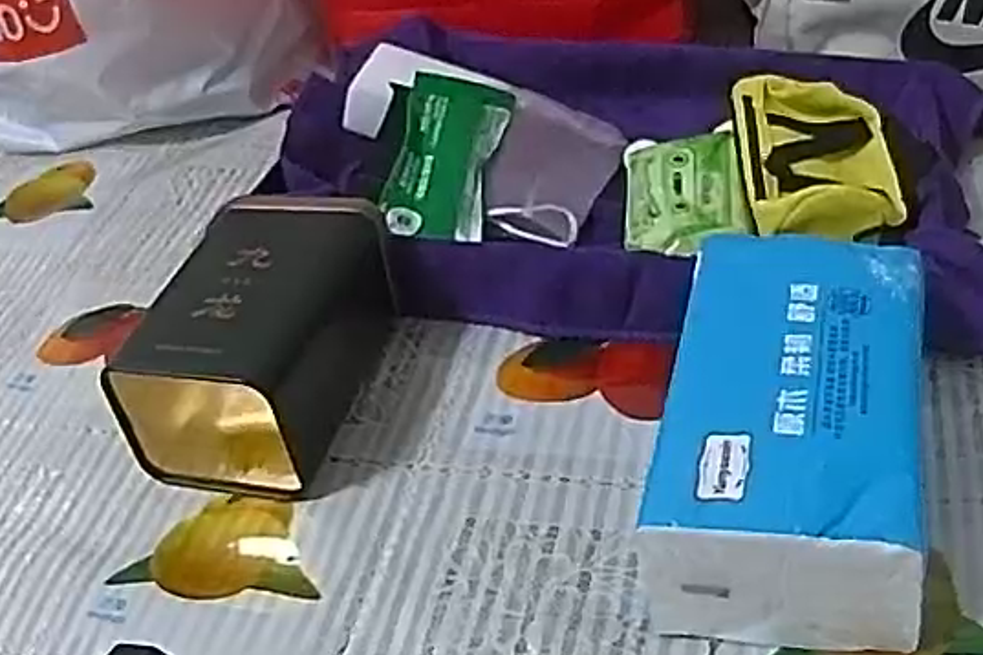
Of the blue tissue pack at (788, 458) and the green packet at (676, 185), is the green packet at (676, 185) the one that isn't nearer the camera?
Yes.
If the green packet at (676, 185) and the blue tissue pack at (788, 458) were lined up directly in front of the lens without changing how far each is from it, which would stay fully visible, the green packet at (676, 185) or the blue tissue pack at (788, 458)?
The blue tissue pack.
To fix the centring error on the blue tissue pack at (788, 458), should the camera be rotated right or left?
Right.
